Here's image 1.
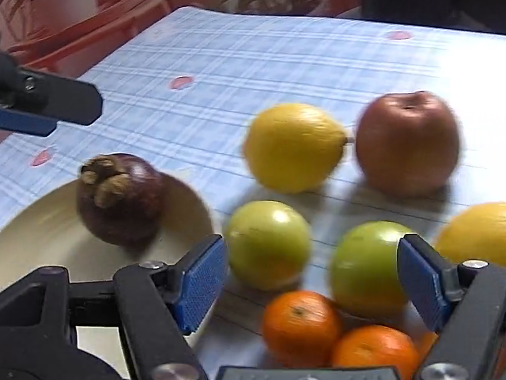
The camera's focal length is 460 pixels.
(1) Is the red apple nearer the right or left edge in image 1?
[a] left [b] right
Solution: b
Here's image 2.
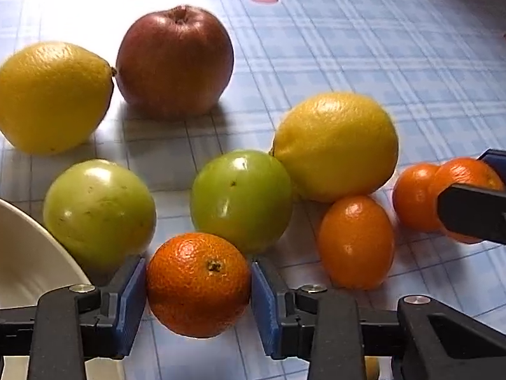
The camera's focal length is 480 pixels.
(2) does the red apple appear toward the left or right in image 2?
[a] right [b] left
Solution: b
